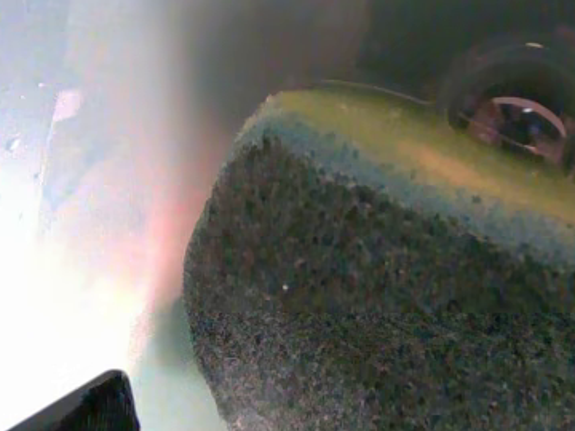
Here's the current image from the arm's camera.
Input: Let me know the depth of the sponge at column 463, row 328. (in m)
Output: 0.059
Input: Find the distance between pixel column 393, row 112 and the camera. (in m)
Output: 0.071
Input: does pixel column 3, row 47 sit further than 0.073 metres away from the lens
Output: Yes
